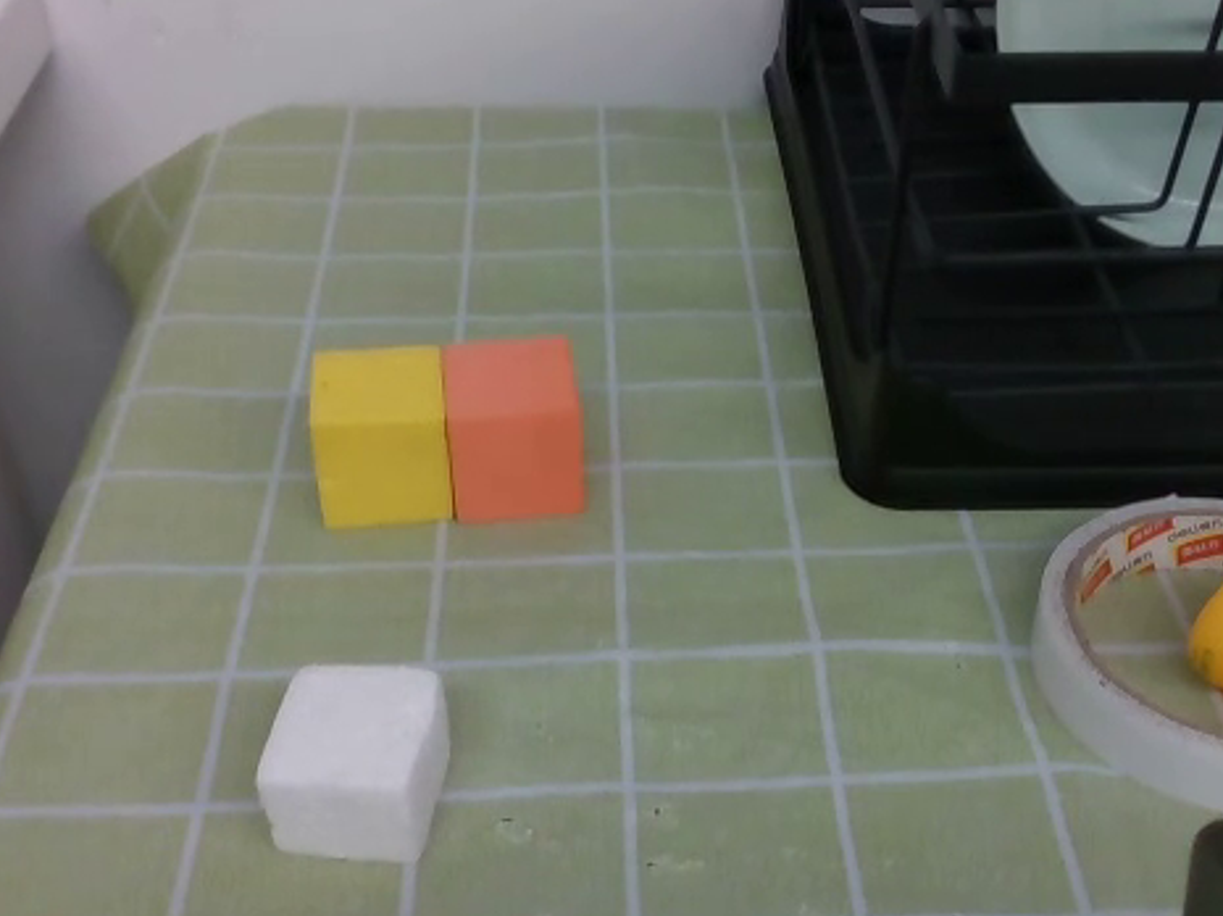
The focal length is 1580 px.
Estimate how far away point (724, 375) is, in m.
0.52
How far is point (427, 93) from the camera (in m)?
0.68
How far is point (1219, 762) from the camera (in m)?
0.37
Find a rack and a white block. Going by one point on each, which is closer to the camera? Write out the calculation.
Rack: pixel (1019, 354), depth ≈ 47.8 cm
White block: pixel (351, 769), depth ≈ 35.1 cm
Compare the depths: 35.1 < 47.8
Answer: white block
